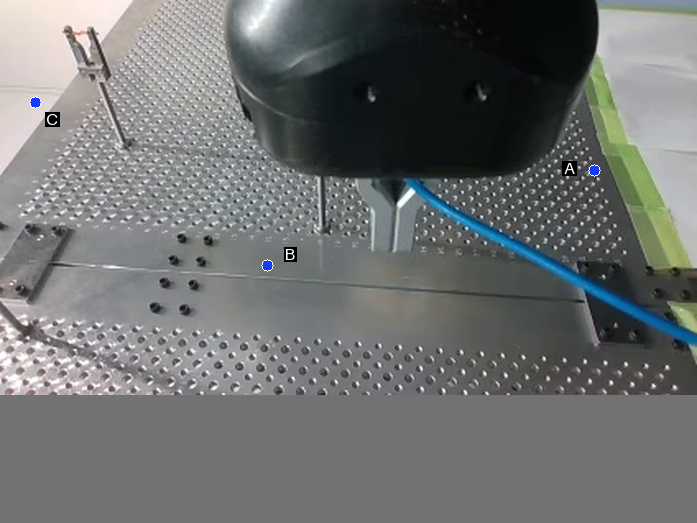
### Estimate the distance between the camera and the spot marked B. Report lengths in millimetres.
About 555 millimetres

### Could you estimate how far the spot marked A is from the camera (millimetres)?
About 670 millimetres

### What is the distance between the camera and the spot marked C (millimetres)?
About 765 millimetres

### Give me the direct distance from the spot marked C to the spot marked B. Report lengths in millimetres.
About 498 millimetres

